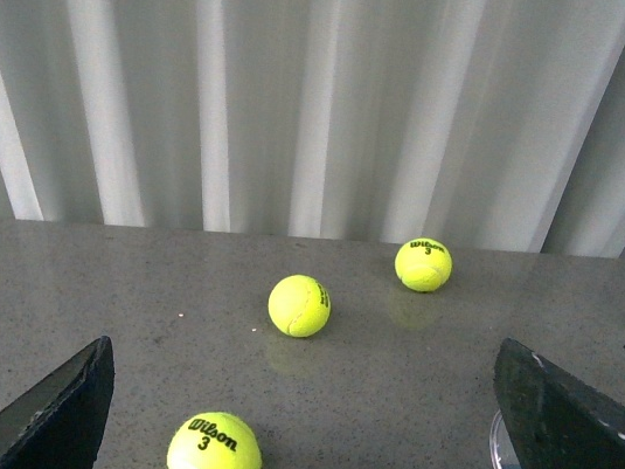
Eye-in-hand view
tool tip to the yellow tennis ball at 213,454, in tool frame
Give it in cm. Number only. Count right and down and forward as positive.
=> -4.0, +21.1, +13.6
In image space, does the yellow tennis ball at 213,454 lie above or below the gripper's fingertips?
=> below
